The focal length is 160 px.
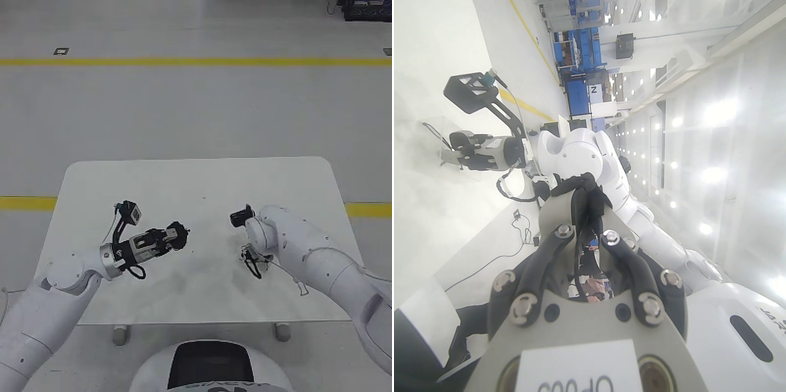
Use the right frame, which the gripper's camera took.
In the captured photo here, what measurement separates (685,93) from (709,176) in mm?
2607

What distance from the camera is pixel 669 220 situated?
5.860m

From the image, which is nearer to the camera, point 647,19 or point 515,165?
point 515,165

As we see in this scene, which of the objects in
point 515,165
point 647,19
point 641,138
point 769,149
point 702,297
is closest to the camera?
point 515,165

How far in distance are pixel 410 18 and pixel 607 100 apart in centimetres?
661.8

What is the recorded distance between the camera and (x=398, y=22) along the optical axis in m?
0.265

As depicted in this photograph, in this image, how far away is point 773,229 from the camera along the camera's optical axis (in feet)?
11.320

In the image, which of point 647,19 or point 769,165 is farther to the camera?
point 647,19

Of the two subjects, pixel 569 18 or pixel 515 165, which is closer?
pixel 515 165

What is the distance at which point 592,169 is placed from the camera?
10.55 inches

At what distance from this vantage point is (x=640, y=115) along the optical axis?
656.4 centimetres

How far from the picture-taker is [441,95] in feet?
1.088

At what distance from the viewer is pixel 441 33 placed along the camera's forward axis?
345 mm

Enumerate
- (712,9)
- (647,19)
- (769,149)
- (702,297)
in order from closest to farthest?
(702,297)
(769,149)
(712,9)
(647,19)

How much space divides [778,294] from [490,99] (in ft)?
18.635

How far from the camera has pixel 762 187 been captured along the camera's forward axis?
3.557m

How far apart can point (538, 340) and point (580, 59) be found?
6294mm

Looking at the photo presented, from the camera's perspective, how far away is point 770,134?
3407mm

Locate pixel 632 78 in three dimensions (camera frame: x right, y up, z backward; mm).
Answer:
(1603, 4379, -6105)

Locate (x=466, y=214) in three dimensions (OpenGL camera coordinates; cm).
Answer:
(-26.5, -4.0, -36.1)

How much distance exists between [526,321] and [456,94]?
0.270 m

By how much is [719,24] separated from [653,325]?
6.644m

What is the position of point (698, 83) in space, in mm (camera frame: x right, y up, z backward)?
(3025, 3149, -4570)
